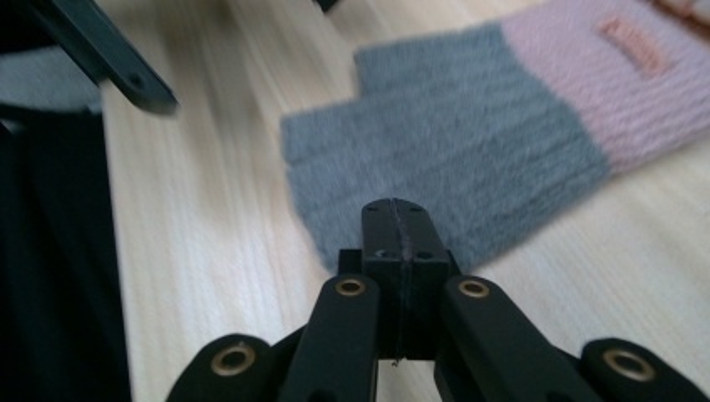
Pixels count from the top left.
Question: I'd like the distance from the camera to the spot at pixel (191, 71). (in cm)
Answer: 19.0 cm

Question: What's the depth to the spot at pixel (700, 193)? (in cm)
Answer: 12.4 cm

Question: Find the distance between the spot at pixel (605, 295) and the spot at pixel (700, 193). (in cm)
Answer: 5.3 cm

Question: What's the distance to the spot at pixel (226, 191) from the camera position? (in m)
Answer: 0.152 m

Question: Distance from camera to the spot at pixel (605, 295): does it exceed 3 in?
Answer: Yes

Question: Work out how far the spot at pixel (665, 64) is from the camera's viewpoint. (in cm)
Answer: 13.4 cm

